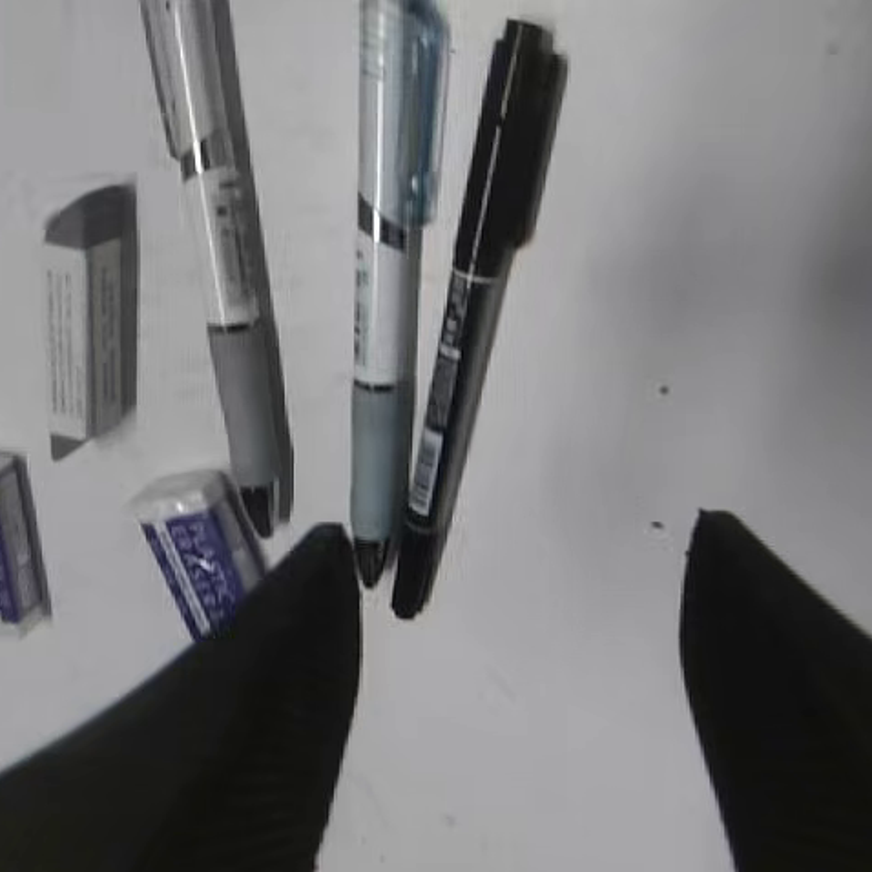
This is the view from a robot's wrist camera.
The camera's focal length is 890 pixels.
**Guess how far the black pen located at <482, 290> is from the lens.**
~18.6 centimetres

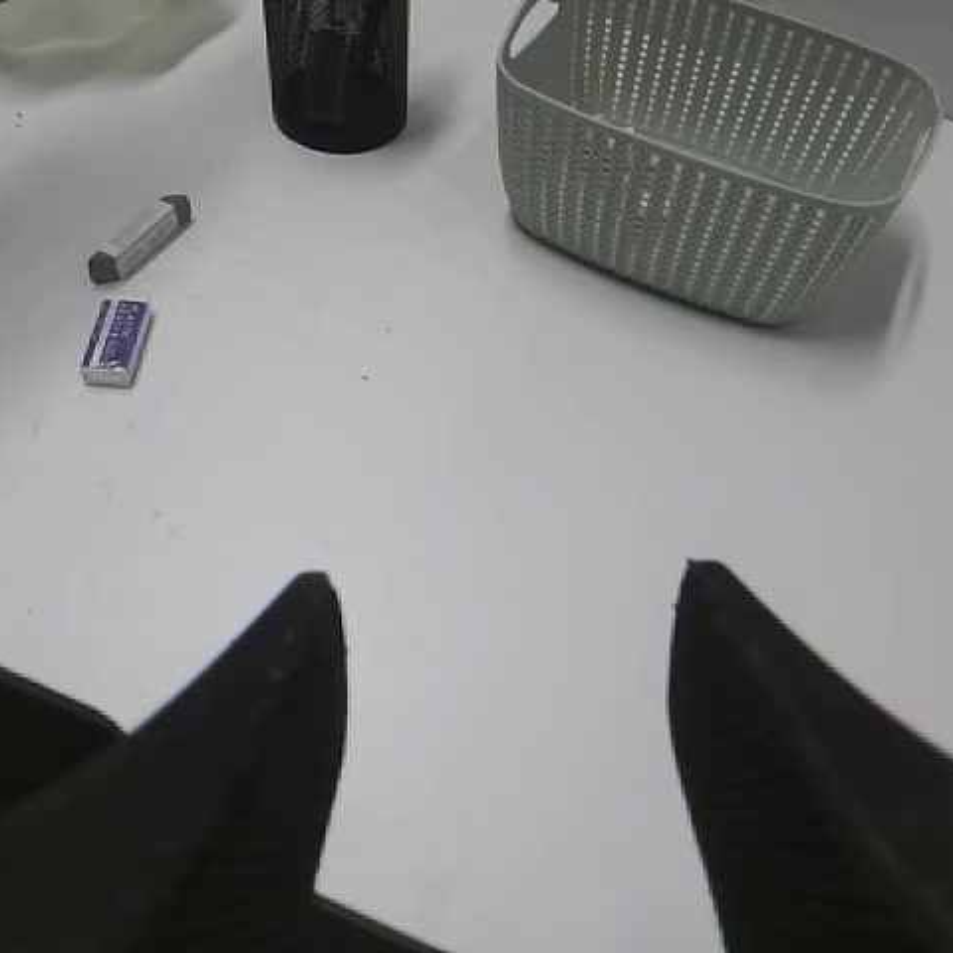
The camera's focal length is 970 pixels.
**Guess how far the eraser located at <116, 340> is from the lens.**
~43.6 centimetres

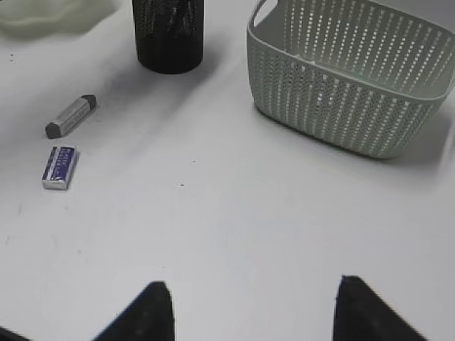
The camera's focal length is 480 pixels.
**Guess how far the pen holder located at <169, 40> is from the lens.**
~52.6 centimetres

